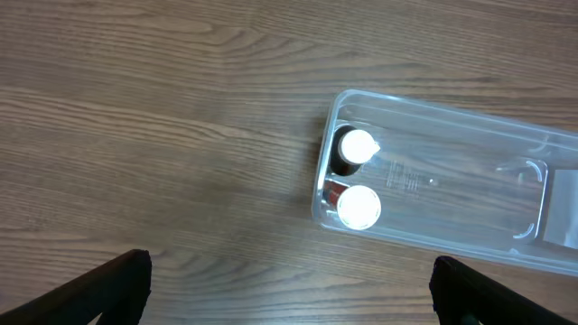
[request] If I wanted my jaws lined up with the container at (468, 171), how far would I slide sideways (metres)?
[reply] It comes to 0.23 metres to the right.
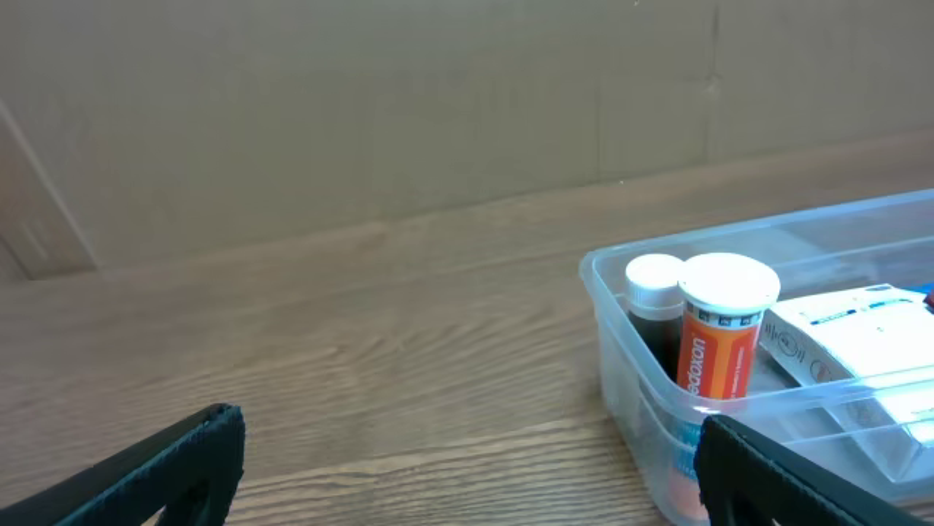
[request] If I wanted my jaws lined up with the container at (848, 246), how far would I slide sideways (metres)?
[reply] It comes to 0.24 metres to the right.
